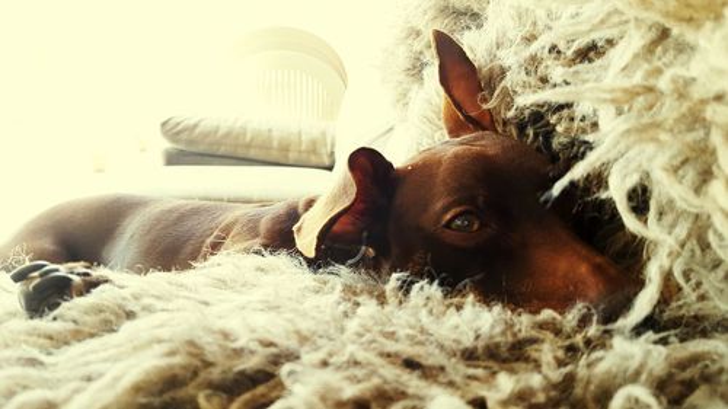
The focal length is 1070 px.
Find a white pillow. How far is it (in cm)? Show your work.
Pixel: (255, 139)
Endpoints: (162, 130), (332, 146)
Apparent span = sqrt((332 - 162)^2 + (146 - 130)^2) = 171 px
Physical span: about 42.0 cm
Depth = focal length * physical span / apparent span = 1070 * 42.0 / 171 = 262.8 cm
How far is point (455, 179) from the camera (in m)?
1.08
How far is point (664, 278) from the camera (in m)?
0.85
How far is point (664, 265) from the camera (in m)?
0.84
